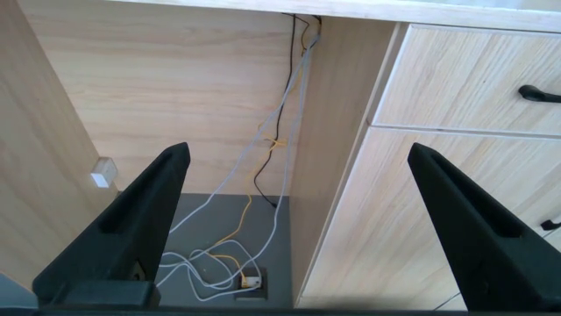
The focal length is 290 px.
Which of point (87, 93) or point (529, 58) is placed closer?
point (529, 58)

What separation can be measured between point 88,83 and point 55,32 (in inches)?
6.05

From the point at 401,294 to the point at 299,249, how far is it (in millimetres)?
327

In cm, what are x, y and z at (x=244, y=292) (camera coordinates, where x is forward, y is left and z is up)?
(101.4, 12.2, -44.0)

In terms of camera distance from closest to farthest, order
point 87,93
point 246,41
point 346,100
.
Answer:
point 346,100, point 246,41, point 87,93

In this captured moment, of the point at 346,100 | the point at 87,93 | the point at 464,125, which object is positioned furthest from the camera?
the point at 87,93

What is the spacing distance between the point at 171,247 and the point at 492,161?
103.9 cm

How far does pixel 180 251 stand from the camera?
1.089 meters

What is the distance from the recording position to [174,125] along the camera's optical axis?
98.5cm

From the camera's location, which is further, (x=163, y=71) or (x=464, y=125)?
(x=163, y=71)

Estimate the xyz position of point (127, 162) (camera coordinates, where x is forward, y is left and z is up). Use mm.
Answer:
(1127, 593, 14)

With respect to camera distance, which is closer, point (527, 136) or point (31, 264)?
point (527, 136)

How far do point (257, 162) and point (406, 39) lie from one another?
2.817 feet

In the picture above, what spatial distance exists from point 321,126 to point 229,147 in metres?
0.501

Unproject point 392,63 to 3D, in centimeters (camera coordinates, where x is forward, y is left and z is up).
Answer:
(31.6, -12.3, 11.3)

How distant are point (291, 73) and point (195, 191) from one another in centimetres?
69.2

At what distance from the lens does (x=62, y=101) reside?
34.19 inches

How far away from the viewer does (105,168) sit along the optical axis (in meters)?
1.057

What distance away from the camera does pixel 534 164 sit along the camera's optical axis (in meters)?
0.450

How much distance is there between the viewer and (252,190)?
1.237 m

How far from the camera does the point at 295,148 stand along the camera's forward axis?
3.460 ft

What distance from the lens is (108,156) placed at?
109.9 centimetres

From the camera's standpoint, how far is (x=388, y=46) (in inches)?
12.29
